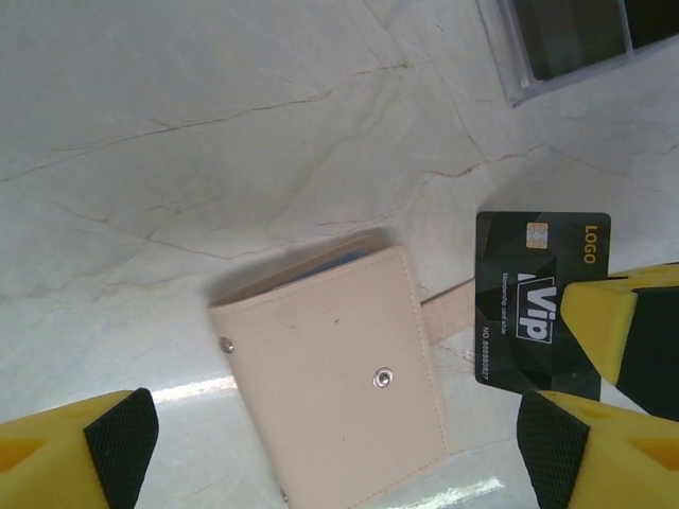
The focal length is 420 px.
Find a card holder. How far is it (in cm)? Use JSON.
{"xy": [330, 393], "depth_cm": 16.7}
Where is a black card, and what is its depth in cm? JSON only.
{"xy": [536, 298], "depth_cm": 18.0}
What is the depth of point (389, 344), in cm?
17.3
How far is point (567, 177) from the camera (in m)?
0.210
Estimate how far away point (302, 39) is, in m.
0.156
